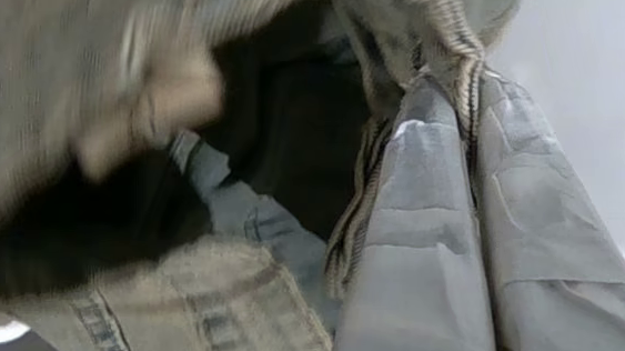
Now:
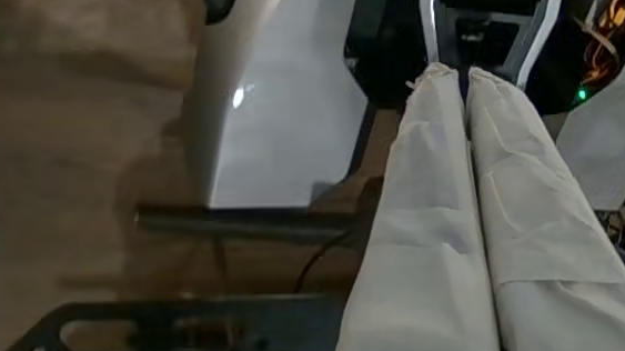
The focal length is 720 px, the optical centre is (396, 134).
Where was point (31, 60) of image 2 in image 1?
out of view
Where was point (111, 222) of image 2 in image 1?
out of view
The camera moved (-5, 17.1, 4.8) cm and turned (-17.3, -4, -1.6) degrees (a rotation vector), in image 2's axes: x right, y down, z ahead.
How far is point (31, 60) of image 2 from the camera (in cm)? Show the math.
In image 1: out of view, so can't triangulate
Depth by eye ≈ 92.7 cm
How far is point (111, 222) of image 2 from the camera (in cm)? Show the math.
In image 1: out of view, so can't triangulate
Depth by eye ≈ 113.3 cm
